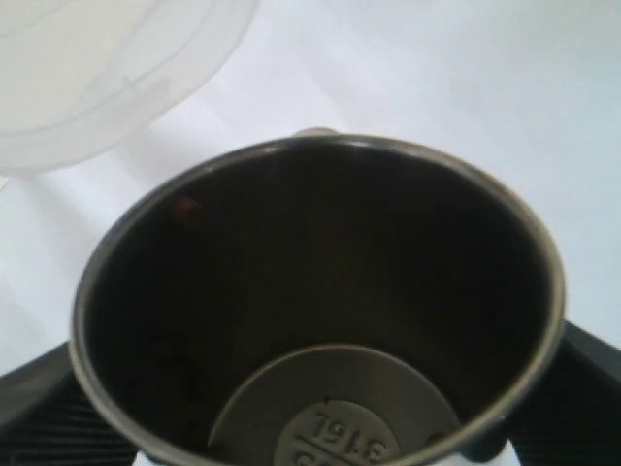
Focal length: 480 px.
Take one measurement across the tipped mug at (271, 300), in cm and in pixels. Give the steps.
Actual size ≈ 8.0 cm
Edge pixels: (75, 300), (565, 300)
Apparent size = 565 - 75 = 490 px
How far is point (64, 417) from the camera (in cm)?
7.4
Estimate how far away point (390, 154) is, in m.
0.10
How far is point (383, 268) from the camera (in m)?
0.12
